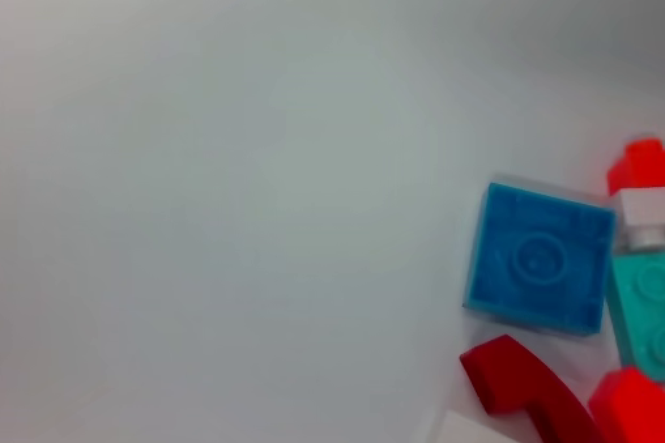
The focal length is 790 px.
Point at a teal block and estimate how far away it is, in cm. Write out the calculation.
Pixel: (656, 290)
Endpoints: (655, 252), (655, 379)
Apparent span = 379 - 252 = 127 px
True span ≈ 3.1 cm
Depth = focal length · true span / apparent span = 790 · 3.1 / 127 = 19.3 cm
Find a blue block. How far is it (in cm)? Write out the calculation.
Pixel: (542, 251)
Endpoints: (476, 246), (607, 273)
Apparent span = √((607 - 476)² + (273 - 246)²) = 134 px
True span ≈ 3.2 cm
Depth = focal length · true span / apparent span = 790 · 3.2 / 134 = 18.9 cm
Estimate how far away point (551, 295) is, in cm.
19.5
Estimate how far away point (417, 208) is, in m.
0.215
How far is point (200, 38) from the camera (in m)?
0.232
